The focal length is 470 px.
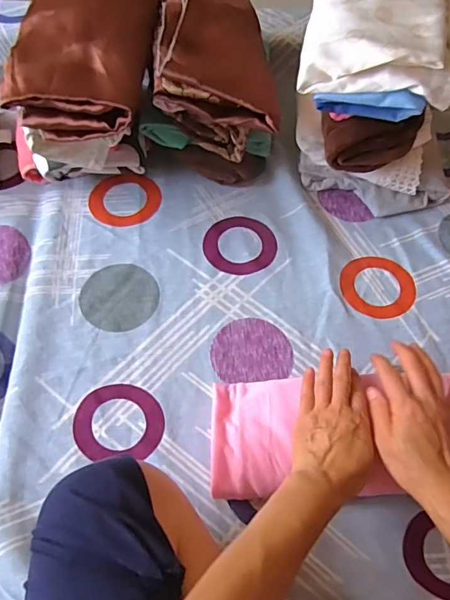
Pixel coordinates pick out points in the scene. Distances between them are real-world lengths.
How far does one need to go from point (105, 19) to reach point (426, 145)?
1.416 ft

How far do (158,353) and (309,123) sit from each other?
34.9 centimetres

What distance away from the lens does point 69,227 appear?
0.628 m

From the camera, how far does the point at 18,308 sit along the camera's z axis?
1.930ft

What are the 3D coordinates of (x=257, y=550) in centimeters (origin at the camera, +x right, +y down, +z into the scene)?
(2.2, 16.8, 31.2)

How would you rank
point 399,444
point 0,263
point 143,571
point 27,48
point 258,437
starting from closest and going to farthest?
point 143,571, point 399,444, point 258,437, point 27,48, point 0,263

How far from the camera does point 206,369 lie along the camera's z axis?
0.545 meters

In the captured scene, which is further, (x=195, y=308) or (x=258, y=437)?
(x=195, y=308)

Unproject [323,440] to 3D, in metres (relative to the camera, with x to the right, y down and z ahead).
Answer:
(0.088, 0.124, 0.411)

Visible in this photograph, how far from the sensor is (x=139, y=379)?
538 millimetres

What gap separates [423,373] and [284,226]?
28.3 centimetres

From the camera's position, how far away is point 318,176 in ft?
2.150

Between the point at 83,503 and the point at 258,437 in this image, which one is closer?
the point at 83,503

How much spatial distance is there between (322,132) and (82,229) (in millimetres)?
335

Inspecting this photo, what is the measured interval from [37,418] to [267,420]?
24.9 centimetres

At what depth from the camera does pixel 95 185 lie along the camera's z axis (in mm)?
659

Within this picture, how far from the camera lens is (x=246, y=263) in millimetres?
607

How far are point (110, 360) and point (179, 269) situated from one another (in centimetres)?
14.3

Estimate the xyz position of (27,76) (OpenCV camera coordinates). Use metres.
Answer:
(-0.210, -0.238, 0.515)

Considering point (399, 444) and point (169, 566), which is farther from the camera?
point (399, 444)

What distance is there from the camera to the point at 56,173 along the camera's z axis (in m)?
0.614

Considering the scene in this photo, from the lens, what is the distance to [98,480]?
1.147ft

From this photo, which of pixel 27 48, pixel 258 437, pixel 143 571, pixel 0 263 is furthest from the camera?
pixel 0 263
